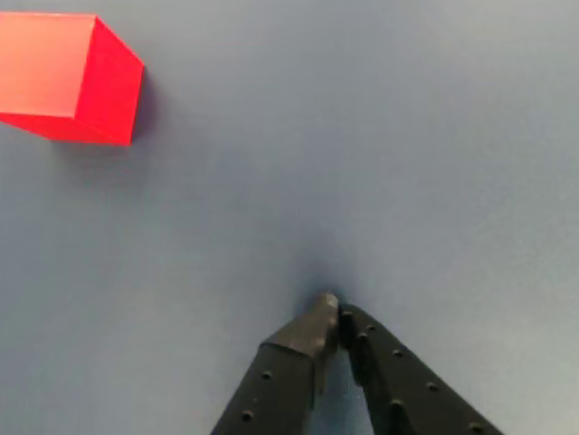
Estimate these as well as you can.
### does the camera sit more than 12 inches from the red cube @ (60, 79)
Nope

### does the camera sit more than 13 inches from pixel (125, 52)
Nope

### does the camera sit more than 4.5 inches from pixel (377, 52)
Yep

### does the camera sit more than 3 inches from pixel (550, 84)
Yep

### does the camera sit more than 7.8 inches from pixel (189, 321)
Nope

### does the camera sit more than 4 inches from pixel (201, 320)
Yep

